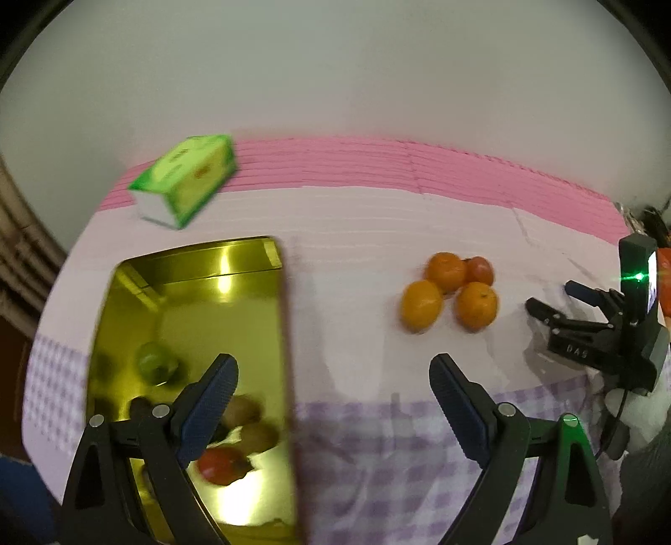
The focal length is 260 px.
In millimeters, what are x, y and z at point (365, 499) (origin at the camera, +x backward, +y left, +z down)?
(-138, -23, 153)

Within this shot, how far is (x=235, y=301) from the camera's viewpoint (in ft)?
0.721

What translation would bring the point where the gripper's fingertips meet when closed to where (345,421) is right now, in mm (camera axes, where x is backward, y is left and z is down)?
(-41, -9, 64)

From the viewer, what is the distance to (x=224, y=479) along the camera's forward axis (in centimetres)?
12.7

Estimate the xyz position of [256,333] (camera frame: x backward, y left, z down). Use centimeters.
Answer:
(-20.6, 6.4, 3.9)

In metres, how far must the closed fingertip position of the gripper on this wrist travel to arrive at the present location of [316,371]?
0.070

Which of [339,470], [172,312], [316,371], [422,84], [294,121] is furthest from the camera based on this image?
[294,121]

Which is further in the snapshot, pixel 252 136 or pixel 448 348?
pixel 252 136

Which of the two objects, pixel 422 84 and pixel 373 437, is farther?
pixel 422 84

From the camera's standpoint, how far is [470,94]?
0.289 m

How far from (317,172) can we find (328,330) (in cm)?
22.5

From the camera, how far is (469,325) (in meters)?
0.198

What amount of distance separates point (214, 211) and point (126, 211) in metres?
0.188

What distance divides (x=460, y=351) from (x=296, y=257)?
175mm

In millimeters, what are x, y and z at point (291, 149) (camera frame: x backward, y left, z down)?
(-365, 67, -215)

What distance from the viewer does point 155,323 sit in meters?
0.205

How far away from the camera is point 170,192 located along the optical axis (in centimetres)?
23.4

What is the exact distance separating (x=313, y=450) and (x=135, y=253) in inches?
11.83

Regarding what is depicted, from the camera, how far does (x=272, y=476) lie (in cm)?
14.5

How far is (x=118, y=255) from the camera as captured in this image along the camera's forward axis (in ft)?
0.835

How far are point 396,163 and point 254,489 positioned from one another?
41.4 centimetres

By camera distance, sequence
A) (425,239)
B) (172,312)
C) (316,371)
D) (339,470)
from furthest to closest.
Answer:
(425,239)
(172,312)
(316,371)
(339,470)

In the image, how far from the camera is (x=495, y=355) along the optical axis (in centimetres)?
19.6

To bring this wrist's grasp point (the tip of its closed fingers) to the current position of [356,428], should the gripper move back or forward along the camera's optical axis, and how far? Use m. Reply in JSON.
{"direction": "forward", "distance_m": 0.037}

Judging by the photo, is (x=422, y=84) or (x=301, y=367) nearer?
(x=301, y=367)

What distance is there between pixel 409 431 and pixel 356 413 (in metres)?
0.043

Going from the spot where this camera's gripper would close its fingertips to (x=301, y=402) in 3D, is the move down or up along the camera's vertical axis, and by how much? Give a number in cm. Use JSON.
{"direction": "down", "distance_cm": 5.2}
